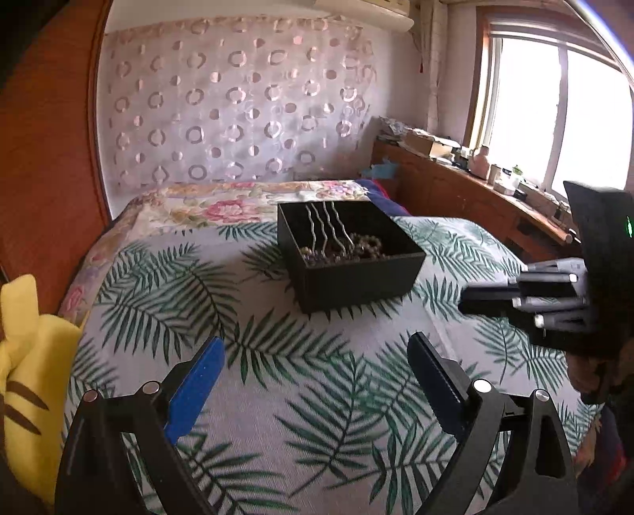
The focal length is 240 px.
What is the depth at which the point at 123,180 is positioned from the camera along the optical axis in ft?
4.873

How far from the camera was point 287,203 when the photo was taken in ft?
0.926

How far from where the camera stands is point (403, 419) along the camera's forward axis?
0.150 meters

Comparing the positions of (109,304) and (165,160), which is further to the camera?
(165,160)

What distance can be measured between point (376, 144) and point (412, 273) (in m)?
2.228

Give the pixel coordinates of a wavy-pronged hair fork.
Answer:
(331, 229)

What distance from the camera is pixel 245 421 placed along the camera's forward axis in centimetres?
14.1

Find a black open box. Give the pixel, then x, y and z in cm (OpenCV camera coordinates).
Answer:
(349, 273), at (2.8, 0.4, 20.9)

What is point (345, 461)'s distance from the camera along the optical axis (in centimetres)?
12.4

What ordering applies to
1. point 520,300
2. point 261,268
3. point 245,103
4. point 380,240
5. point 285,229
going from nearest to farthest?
point 520,300 < point 285,229 < point 261,268 < point 380,240 < point 245,103

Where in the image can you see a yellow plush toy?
(28, 380)

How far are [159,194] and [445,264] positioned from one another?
1.307 metres

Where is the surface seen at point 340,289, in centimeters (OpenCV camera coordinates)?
(2.1, 1.8, 21.8)

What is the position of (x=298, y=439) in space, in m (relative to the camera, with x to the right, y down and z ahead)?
(-0.013, 0.115, 0.136)

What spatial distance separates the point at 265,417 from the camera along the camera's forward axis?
0.146 meters

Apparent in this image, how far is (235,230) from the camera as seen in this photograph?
333 mm

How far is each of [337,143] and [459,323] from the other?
2.105 metres

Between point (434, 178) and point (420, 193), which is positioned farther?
point (420, 193)

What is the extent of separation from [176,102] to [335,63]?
133.0cm

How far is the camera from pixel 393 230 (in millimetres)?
277
